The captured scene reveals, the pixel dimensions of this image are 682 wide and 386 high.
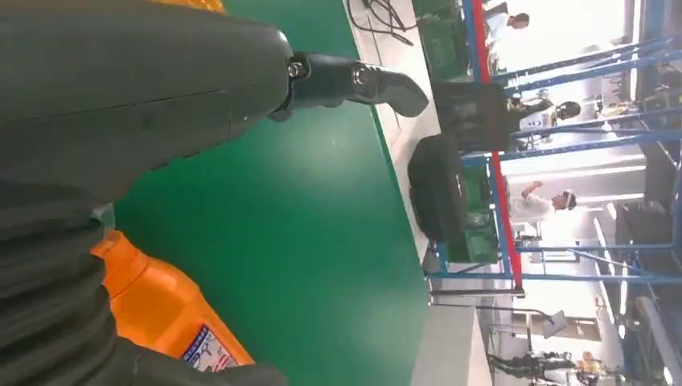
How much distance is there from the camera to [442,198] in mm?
858

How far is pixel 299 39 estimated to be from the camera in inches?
18.80

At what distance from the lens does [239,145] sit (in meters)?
0.351
